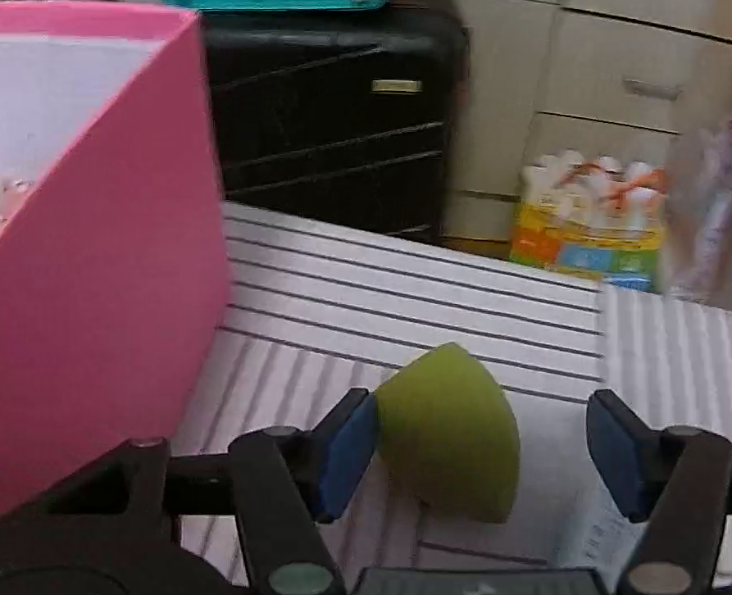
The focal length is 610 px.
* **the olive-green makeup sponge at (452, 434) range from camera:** 15.8 cm
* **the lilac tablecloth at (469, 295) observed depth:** 23.2 cm
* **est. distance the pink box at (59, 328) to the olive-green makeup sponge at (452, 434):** 10.1 cm
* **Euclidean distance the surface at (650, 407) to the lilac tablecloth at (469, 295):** 8.0 cm
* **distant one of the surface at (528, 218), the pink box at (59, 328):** the surface at (528, 218)
